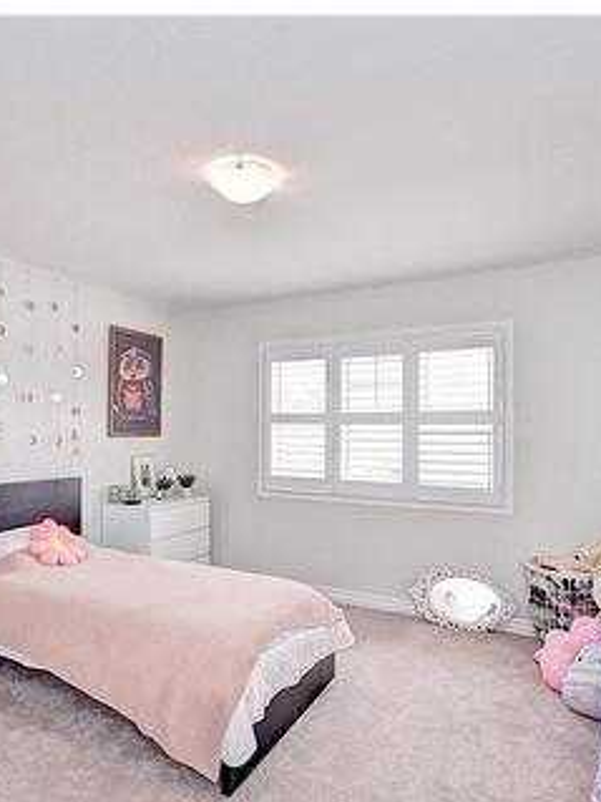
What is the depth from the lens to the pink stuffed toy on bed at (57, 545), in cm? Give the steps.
Edges: (26, 543), (87, 543)
True size across the view ~ 37.1 cm
Size in pixels = 87 - 26 = 61 px
Focal length ~ 540 px
Distance from the camera = focal length * true size / size in pixels = 540 * 37.1 / 61 = 328.4 cm
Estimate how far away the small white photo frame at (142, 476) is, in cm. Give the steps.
Edges: (142, 455), (144, 498)
True size across the view ~ 36.9 cm
Size in pixels = sqrt((144 - 142)**2 + (498 - 455)**2) = 43 px
Distance from the camera = focal length * true size / size in pixels = 540 * 36.9 / 43 = 463.4 cm
